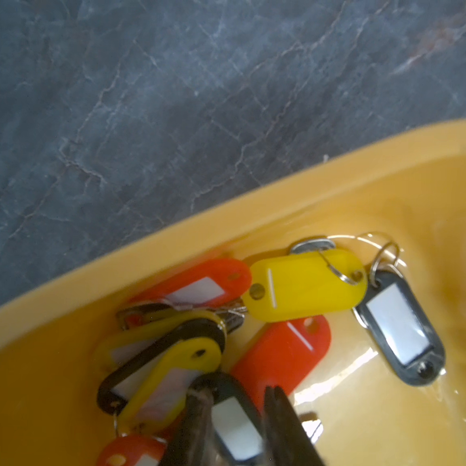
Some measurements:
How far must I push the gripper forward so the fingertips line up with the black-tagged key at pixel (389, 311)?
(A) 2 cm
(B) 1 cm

(A) 2 cm

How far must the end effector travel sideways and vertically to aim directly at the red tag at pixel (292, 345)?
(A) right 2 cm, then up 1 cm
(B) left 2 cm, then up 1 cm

(A) right 2 cm, then up 1 cm

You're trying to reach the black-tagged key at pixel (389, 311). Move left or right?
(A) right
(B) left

(A) right

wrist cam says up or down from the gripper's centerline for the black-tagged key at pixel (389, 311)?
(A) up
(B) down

(A) up

